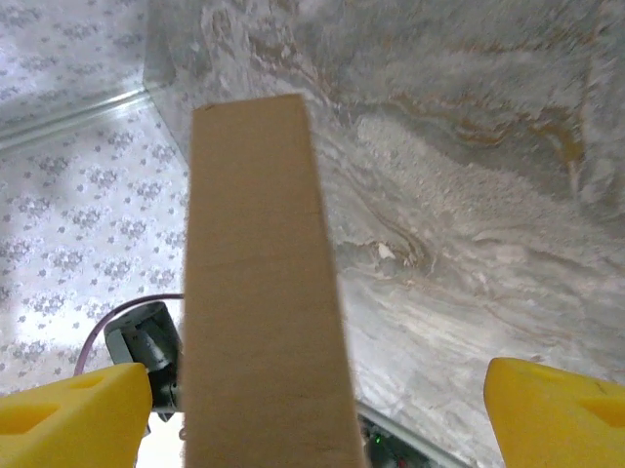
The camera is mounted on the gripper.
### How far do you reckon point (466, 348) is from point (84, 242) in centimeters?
71.2 cm

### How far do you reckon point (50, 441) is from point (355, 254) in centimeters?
36.8 cm

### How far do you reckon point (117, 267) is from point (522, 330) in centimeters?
73.1 cm

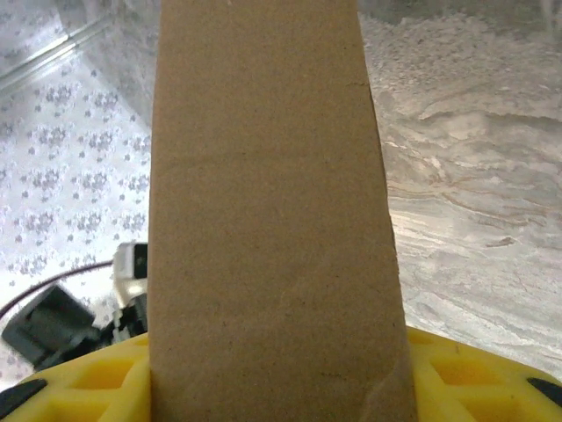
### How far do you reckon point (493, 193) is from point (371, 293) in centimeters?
17.6 cm

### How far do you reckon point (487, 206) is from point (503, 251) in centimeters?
4.1 cm

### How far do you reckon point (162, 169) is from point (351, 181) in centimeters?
4.2 cm

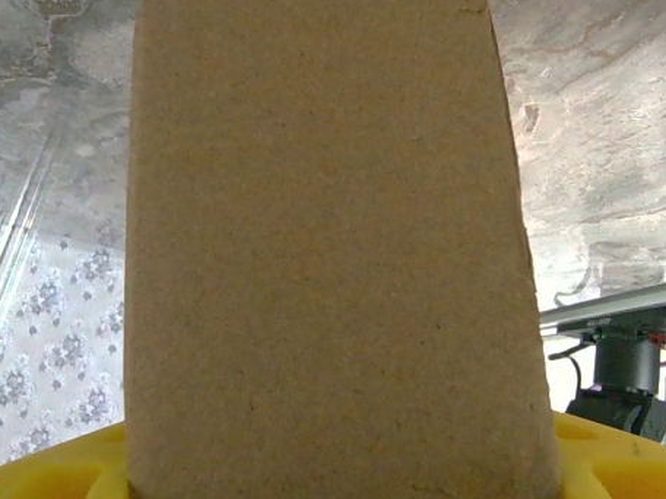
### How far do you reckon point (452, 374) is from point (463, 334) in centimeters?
0.5 cm

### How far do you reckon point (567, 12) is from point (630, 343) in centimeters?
49.8 cm

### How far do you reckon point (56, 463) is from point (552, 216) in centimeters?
32.6 cm

